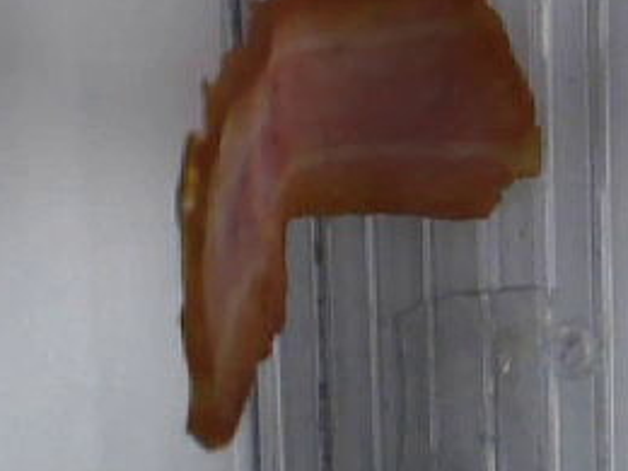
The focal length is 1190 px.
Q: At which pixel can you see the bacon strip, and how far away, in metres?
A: <356, 112>, 0.225 metres
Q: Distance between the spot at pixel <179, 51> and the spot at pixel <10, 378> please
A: 0.071 metres
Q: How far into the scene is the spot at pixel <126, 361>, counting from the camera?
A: 0.236 metres
